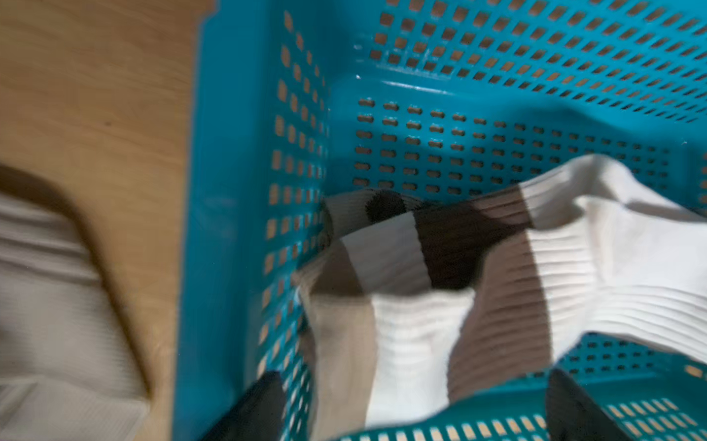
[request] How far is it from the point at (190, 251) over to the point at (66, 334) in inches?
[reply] Approx. 4.9 inches
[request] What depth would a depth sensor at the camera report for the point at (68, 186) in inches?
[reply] Approx. 7.0 inches
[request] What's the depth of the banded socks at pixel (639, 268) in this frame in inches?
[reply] Approx. 6.4 inches
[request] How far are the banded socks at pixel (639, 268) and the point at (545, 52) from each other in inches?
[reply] Approx. 4.8 inches
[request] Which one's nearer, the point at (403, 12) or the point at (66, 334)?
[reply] The point at (403, 12)
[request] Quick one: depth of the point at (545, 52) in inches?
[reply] Approx. 6.1 inches
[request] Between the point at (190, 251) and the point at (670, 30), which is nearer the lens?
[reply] The point at (190, 251)
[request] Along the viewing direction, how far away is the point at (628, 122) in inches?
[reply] Approx. 8.2 inches
